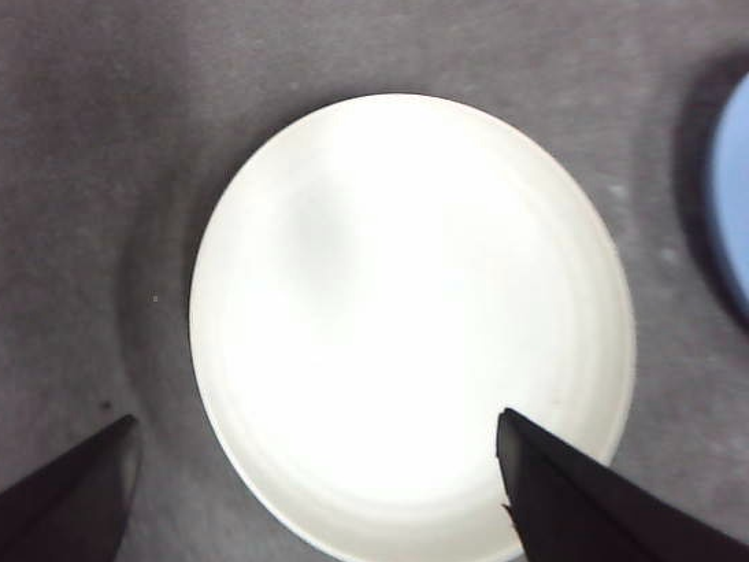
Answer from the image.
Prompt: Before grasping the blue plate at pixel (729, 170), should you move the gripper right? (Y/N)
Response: Y

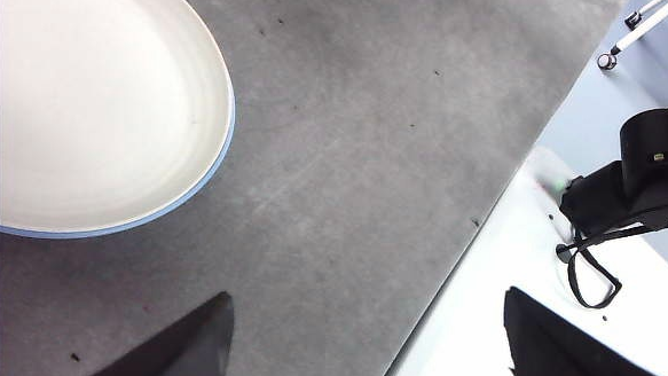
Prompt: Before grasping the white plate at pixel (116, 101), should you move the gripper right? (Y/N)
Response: N

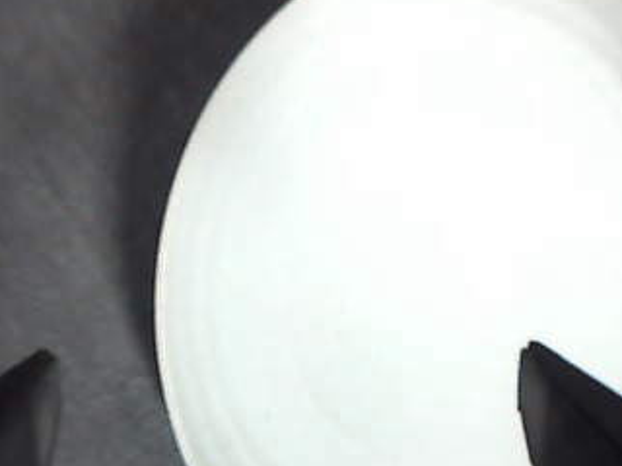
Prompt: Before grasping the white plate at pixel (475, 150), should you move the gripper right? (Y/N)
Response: Y

